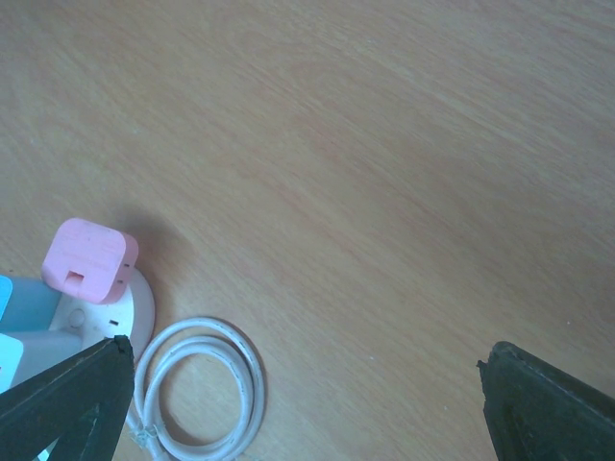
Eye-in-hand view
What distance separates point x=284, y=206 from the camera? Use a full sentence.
From where the picture was taken, point x=284, y=206 is about 309 mm away.
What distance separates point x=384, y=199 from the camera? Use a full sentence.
From where the picture was taken, point x=384, y=199 is about 295 mm away.
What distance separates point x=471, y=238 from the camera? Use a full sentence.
From where the picture was taken, point x=471, y=238 is about 276 mm away.
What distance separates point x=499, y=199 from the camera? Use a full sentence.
From where the picture was taken, point x=499, y=199 is about 279 mm away.
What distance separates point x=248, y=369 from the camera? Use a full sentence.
From where the picture was taken, point x=248, y=369 is about 282 mm away.
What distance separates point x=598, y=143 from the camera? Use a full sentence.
From where the picture was taken, point x=598, y=143 is about 275 mm away.
